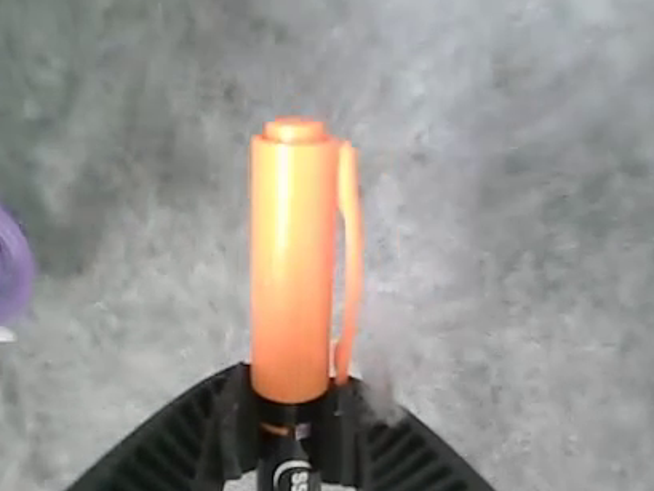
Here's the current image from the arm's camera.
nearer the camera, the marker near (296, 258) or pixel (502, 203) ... marker near (296, 258)
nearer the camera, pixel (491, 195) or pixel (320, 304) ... pixel (320, 304)
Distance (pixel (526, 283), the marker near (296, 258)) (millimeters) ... 114
